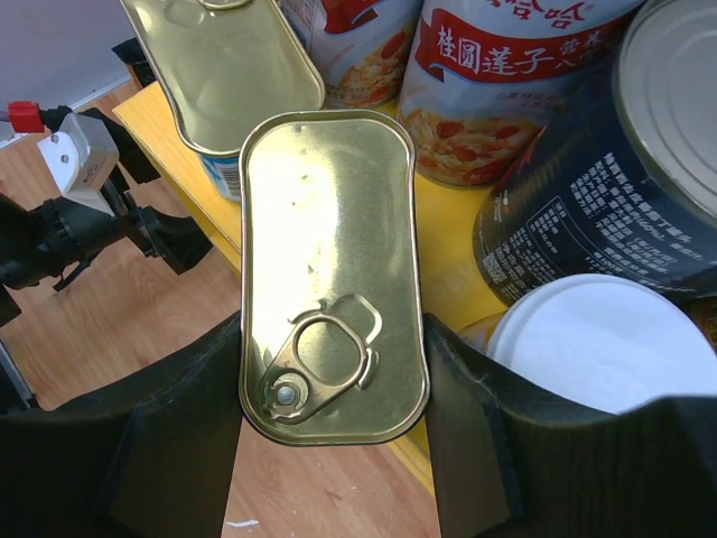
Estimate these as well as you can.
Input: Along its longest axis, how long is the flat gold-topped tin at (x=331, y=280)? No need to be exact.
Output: 10 cm end to end.
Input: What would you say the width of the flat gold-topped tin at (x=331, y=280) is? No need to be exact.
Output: Just about 5 cm.
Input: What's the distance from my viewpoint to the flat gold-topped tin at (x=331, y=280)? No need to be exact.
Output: Estimated at 12 cm.
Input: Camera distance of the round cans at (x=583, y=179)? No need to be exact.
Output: The round cans at (x=583, y=179) sits about 12 cm away.
